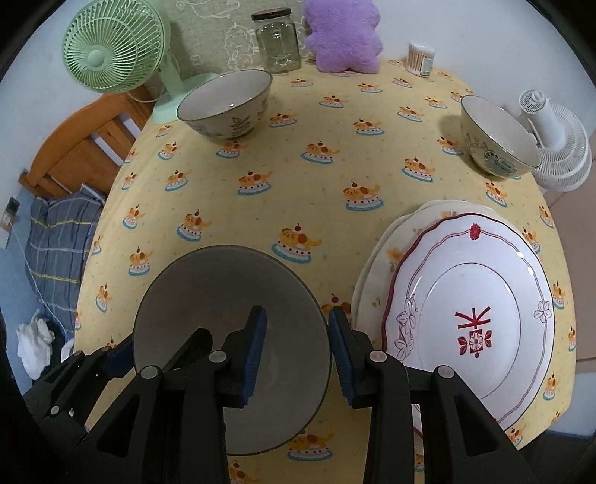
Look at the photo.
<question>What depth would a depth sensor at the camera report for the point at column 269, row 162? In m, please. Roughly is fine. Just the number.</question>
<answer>0.25</answer>
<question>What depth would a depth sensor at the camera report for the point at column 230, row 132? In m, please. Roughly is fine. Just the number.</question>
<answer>0.24</answer>
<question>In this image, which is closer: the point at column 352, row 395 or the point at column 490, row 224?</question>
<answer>point at column 352, row 395</answer>
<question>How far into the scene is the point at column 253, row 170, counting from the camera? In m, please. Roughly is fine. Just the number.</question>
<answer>0.25</answer>
